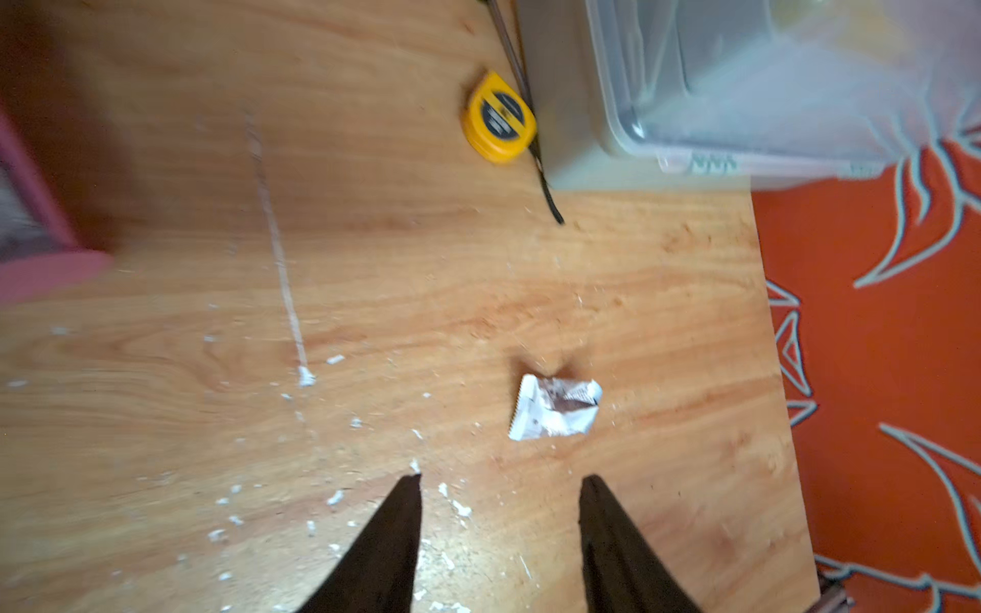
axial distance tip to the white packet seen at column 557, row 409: 141 millimetres
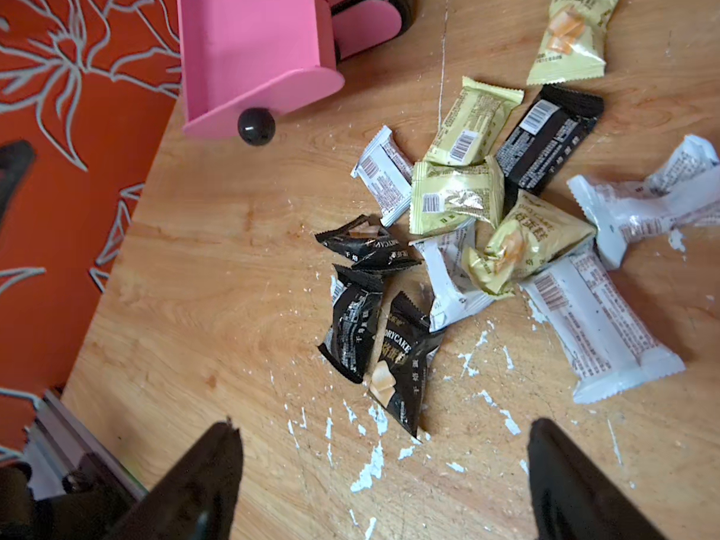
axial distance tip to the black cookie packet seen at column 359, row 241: 214 millimetres
